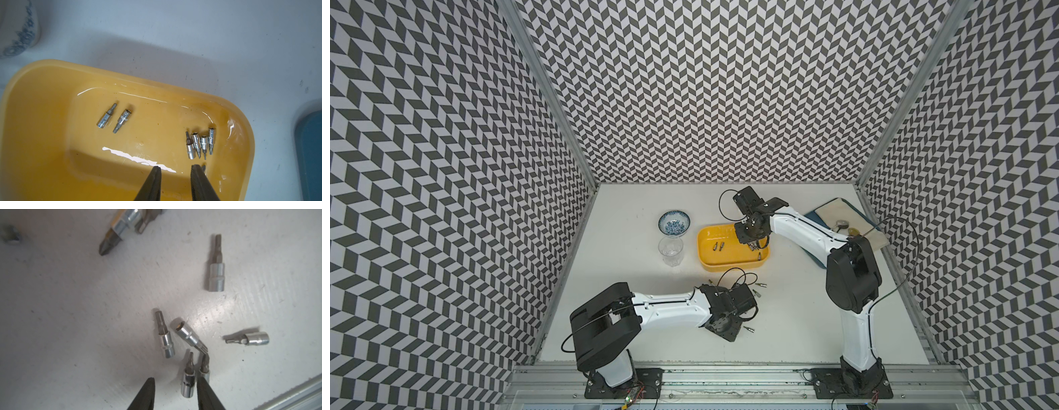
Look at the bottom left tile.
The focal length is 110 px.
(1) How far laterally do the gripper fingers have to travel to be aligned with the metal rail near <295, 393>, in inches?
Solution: 6in to the right, more or less.
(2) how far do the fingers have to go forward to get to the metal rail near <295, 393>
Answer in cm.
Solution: Estimated 1cm.
